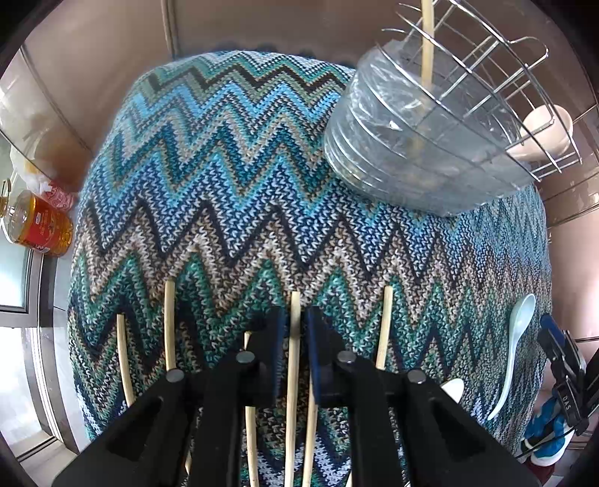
What's the z-distance of point (173, 318) from the camera? A rough figure will do. Write numbers in words. Eleven centimetres
What's the camera depth reading for point (215, 135)? A rough figure will do. Write numbers in words. Fourteen centimetres
How far away does point (317, 271) sit from the point where this was shot? A rough figure will do. Write numbers in words. Thirteen centimetres
point (342, 359) vs point (392, 236), which is further away Point (392, 236)
